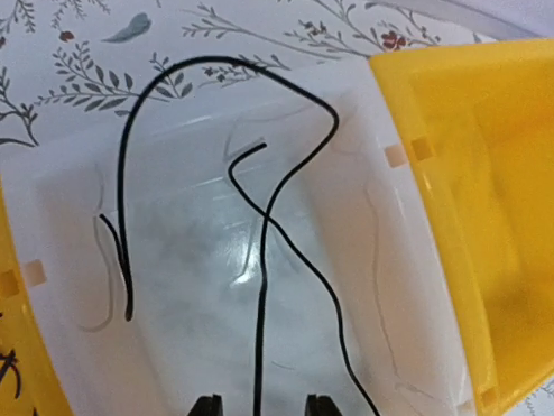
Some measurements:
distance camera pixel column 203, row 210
That's 18 cm.
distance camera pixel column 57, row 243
That's 10 cm.
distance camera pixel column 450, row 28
That's 22 cm.
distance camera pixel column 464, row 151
That's 21 cm.
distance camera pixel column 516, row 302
That's 20 cm.
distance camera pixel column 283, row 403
That's 17 cm.
